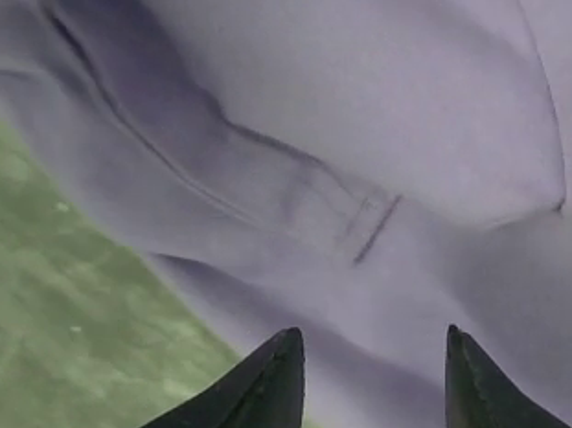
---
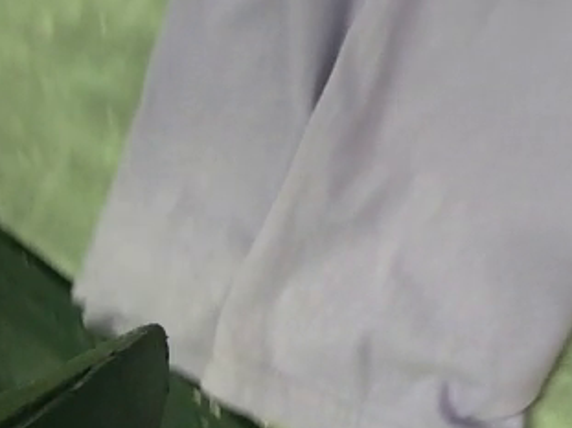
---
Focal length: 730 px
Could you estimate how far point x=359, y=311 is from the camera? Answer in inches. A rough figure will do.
12
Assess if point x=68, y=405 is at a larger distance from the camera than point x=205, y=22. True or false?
false
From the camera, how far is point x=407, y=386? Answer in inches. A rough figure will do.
11
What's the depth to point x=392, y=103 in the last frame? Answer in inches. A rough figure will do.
11
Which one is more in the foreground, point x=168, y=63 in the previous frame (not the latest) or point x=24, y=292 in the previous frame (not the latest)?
point x=168, y=63 in the previous frame (not the latest)
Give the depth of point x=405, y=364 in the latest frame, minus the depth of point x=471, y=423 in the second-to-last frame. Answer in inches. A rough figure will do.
8
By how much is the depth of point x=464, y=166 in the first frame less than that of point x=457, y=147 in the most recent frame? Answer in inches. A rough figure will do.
5
